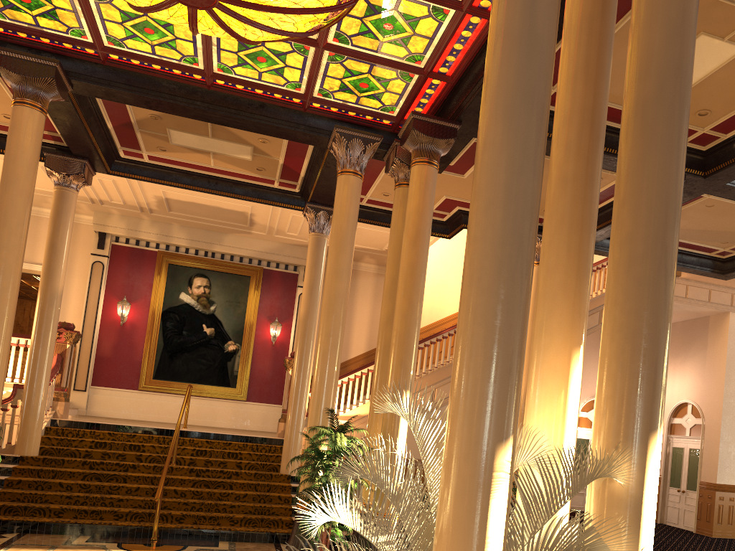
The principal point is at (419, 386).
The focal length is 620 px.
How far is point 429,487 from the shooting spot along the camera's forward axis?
3470 millimetres

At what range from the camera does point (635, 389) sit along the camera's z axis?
10.4 ft

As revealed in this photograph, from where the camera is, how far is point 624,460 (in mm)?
3136

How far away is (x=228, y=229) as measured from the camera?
15.1 meters

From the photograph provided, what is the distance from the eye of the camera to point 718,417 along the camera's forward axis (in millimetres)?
15864

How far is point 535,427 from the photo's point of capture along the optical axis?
3.98 meters

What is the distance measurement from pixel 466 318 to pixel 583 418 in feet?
55.2

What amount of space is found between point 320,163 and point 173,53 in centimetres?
280

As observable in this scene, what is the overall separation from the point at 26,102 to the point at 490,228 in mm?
7166

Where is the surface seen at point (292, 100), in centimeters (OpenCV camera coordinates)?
(-172, -383, 836)

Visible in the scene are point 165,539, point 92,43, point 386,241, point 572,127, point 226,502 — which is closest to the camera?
point 572,127

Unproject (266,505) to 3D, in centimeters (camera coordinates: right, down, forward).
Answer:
(-245, 196, 1030)

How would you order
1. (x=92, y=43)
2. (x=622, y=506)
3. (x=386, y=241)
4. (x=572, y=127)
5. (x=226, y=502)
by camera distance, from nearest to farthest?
(x=622, y=506) < (x=572, y=127) < (x=92, y=43) < (x=226, y=502) < (x=386, y=241)

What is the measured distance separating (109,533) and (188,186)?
6.21 m

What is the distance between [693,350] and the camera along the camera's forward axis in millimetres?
17039

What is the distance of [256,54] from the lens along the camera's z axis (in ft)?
24.1

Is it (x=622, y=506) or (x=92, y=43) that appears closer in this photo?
(x=622, y=506)

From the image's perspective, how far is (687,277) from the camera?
50.8 ft

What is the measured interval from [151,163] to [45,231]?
5670 mm

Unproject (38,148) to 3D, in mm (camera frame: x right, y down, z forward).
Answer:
(-4603, -2878, 7528)

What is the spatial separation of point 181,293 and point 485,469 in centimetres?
1426

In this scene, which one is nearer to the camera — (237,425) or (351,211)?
(351,211)

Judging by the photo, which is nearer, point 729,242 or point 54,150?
point 54,150
